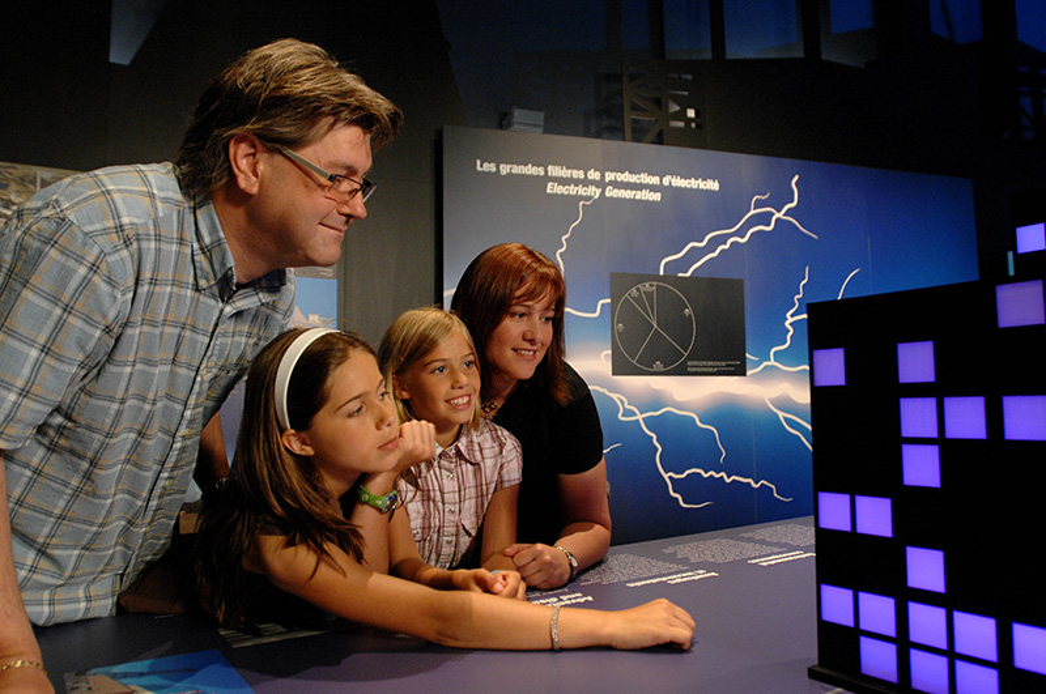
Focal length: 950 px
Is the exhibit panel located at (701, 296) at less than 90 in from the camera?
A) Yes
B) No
B) No

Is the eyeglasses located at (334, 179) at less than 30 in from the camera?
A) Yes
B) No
B) No

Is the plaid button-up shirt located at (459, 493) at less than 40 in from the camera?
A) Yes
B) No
B) No

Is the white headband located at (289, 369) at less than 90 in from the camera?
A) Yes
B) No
A) Yes

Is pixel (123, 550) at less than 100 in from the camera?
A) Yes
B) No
A) Yes

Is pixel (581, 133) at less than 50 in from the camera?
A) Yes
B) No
B) No

